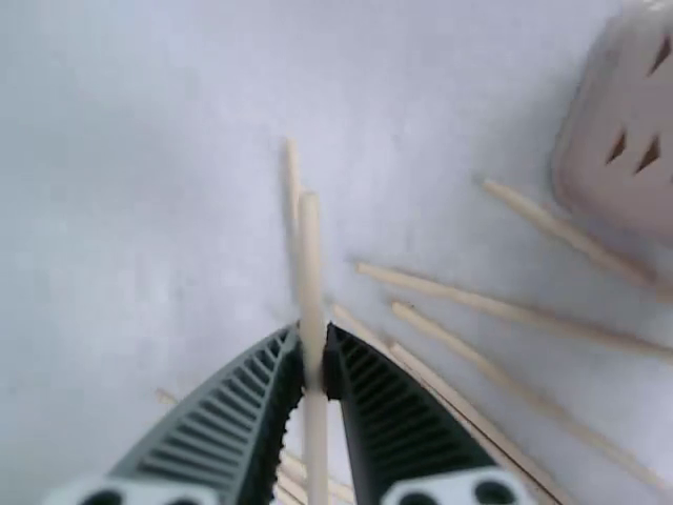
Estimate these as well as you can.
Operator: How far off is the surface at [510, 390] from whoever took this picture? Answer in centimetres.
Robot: 19.9
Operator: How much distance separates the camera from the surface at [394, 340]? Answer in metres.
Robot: 0.192
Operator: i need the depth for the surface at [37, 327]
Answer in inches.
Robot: 7.8
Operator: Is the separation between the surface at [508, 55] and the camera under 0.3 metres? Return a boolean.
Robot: true
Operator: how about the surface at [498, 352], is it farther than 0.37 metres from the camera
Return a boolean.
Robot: false
